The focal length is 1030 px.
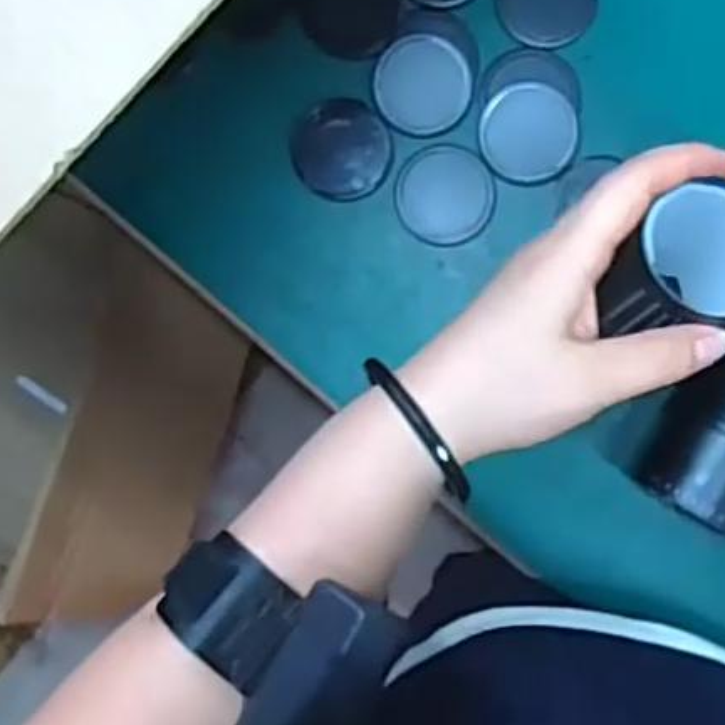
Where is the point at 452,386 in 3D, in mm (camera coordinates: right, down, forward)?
(30, 8, 347)

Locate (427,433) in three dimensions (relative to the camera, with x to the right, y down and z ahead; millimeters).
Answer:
(22, 24, 345)

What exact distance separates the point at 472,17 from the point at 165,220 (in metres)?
0.191

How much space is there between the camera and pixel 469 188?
0.531 m

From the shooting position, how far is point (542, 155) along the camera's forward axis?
524mm

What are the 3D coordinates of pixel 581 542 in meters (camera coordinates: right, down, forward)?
(0.111, 0.091, 0.517)

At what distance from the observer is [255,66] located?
0.535 meters

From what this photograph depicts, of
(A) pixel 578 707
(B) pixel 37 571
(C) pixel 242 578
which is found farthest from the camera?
(B) pixel 37 571

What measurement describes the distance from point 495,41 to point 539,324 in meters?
0.240

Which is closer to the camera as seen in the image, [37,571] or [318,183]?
[318,183]

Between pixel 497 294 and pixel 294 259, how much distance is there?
19.6cm

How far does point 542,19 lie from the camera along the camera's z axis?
53.0cm

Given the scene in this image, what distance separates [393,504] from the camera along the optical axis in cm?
33.7

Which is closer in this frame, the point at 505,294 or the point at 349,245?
the point at 505,294

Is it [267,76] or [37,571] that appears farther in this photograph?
[37,571]

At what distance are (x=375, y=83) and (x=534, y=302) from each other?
0.747 feet

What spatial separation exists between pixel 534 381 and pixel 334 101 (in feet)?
0.813

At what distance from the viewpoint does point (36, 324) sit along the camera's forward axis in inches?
48.55

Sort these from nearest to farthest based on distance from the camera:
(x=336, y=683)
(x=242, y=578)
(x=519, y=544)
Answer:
(x=336, y=683) → (x=242, y=578) → (x=519, y=544)

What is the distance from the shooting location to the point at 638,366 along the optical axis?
1.156 ft

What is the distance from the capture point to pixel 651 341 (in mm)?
357

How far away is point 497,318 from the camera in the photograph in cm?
35.5

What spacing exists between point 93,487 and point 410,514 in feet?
2.152
